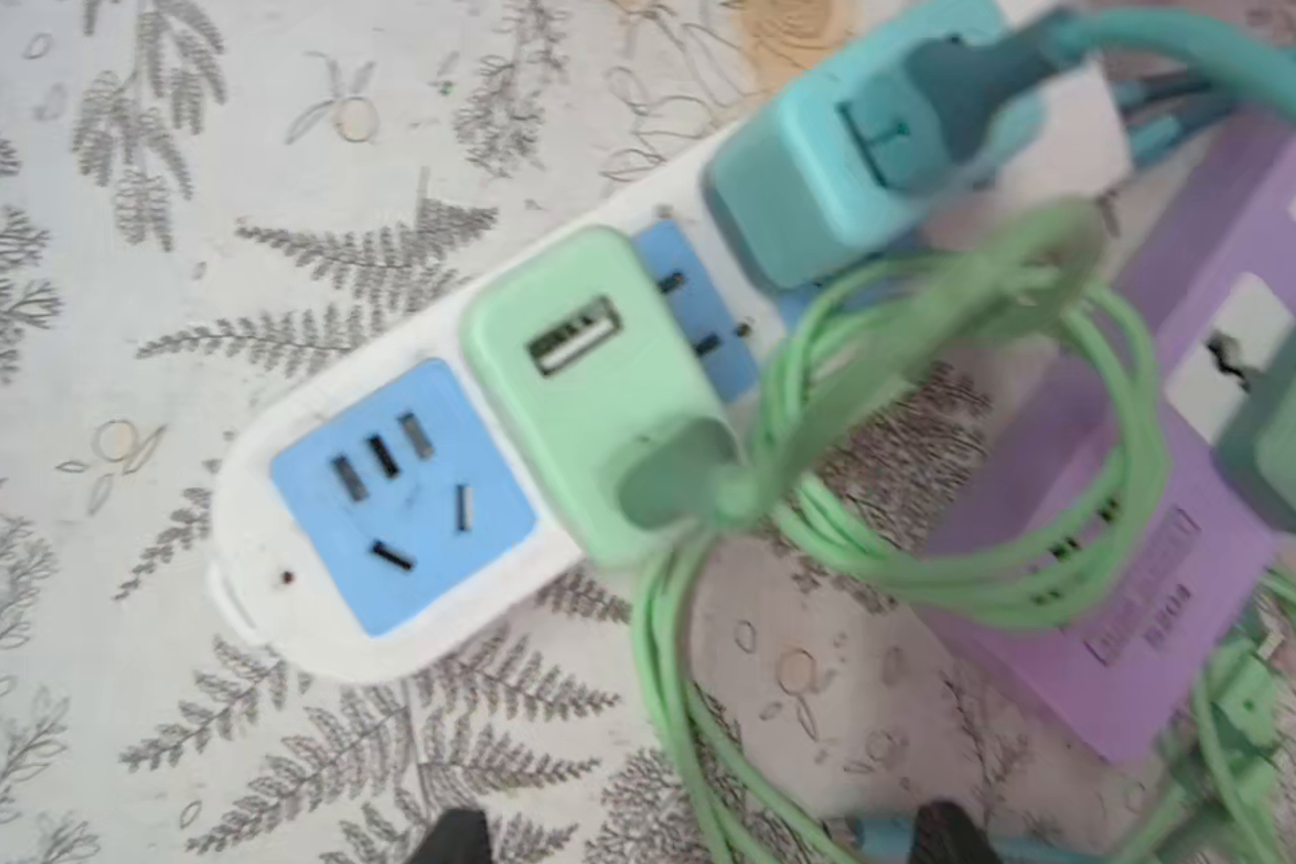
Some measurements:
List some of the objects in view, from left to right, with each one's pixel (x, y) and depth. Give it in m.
1. green power adapter: [580, 354], 0.118 m
2. teal cable: [1157, 137], 0.209 m

